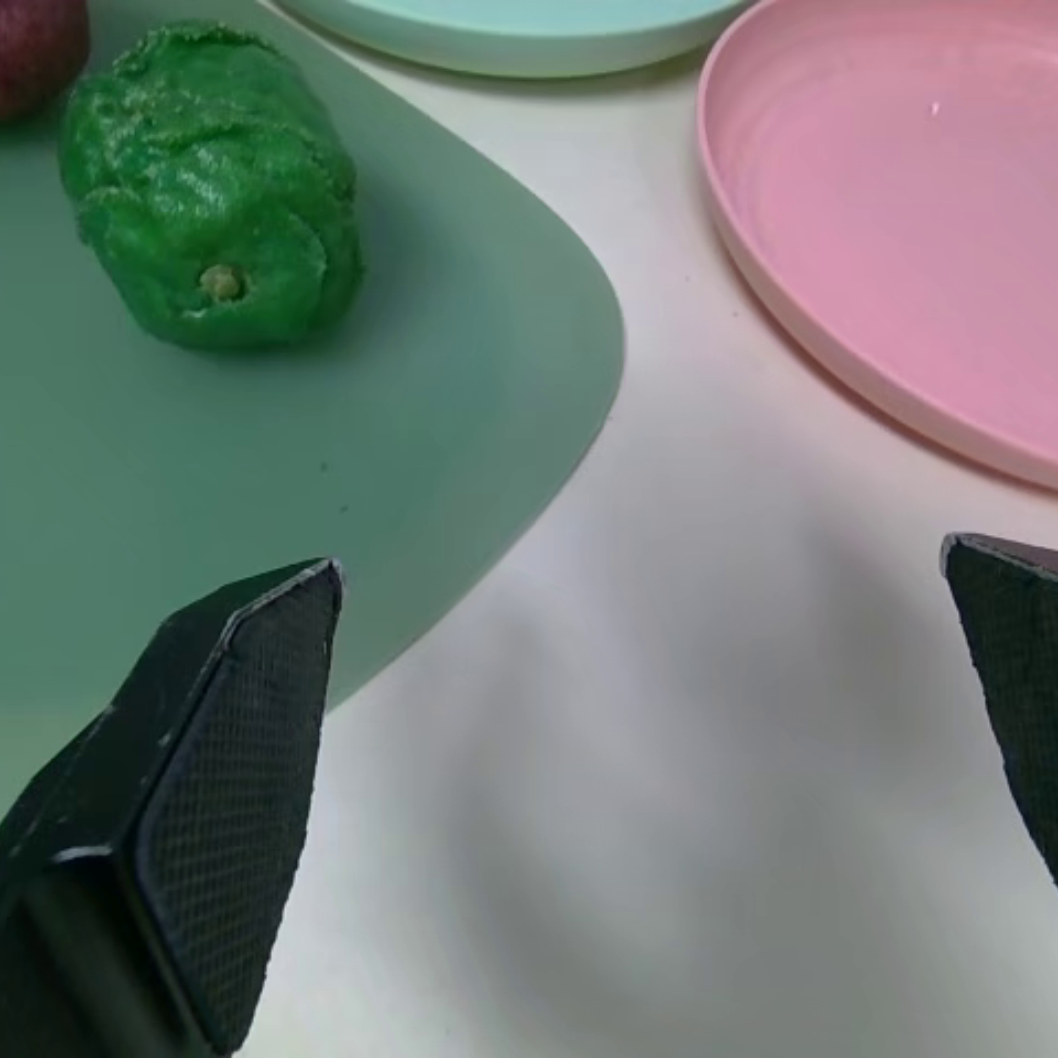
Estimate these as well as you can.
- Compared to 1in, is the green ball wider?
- yep
